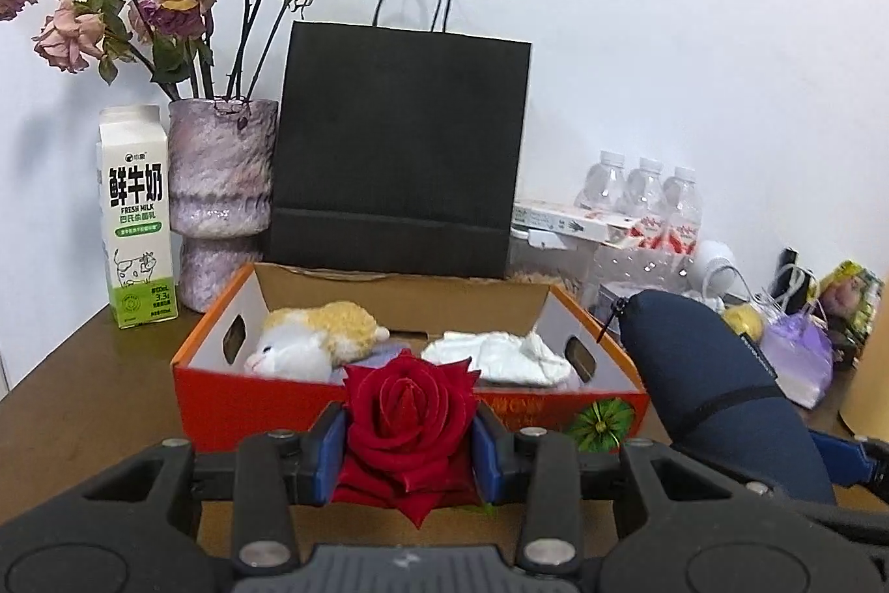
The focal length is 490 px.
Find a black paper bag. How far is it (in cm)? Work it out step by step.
Location: (398, 152)
Endpoints: (277, 139), (517, 167)
Size in the image = √((517 - 277)² + (167 - 139)²) = 242 px
Physical size ≈ 24.9 cm
Depth = focal length × physical size / size in the image = 490 × 24.9 / 242 = 50.4 cm
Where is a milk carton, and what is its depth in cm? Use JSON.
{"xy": [136, 223], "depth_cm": 44.2}
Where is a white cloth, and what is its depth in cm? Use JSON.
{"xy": [499, 357], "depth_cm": 35.4}
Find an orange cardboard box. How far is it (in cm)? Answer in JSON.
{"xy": [255, 409], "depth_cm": 28.9}
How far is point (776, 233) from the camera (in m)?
0.65
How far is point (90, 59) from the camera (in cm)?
51.7
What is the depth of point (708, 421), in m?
0.14
